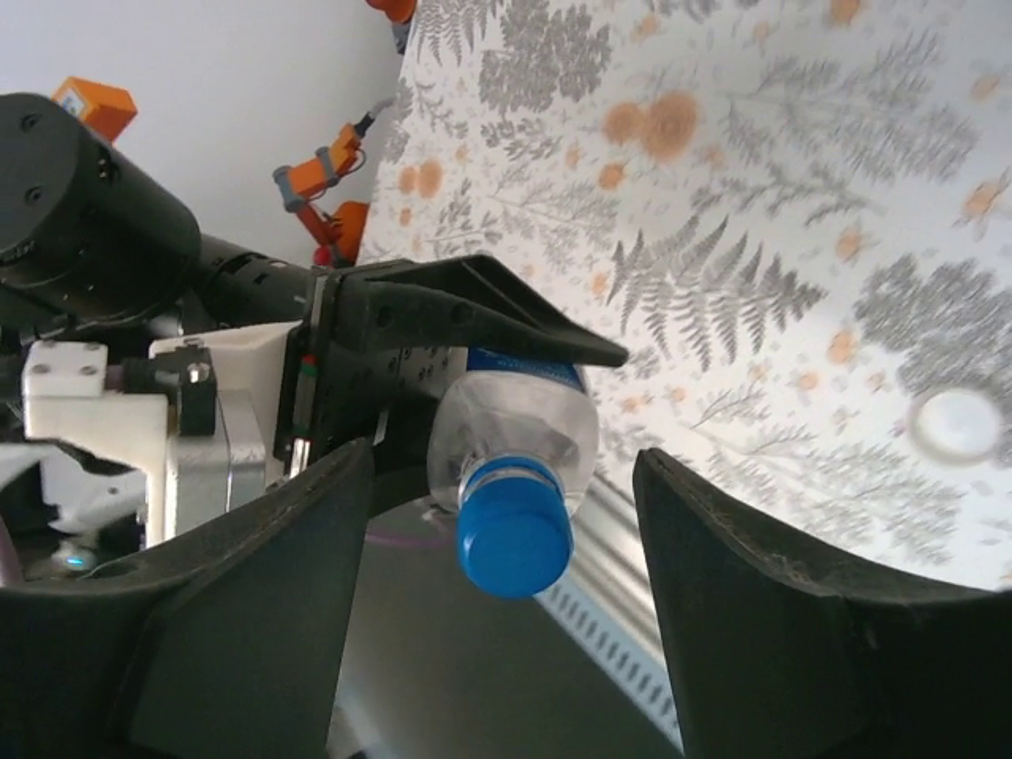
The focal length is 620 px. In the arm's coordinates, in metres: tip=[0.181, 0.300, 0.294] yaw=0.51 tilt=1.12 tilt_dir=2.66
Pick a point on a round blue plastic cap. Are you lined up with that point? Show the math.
Round blue plastic cap: pixel (513, 536)
Where the gripper would land if it went straight down: (890, 408)
Offset right in the picture ≈ -0.004 m
Offset up in the picture ≈ -0.021 m
Picture right, in the arm's axes = (cos(yaw), sin(yaw)) = (cos(0.51), sin(0.51)) = (0.873, 0.488)
Picture up, in the arm's axes = (-sin(yaw), cos(yaw)) = (-0.488, 0.873)
Move = offset right * picture right + offset up * picture up = -0.004 * (0.873, 0.488) + (-0.021) * (-0.488, 0.873) = (0.007, -0.020) m
Target = tip + move = (0.181, 0.300) + (0.007, -0.020) = (0.188, 0.280) m
Distance to move = sqrt(0.007^2 + (-0.020)^2) = 0.021 m
Lined up (within 0.02 m)? 0.021 >= 0.02, so no
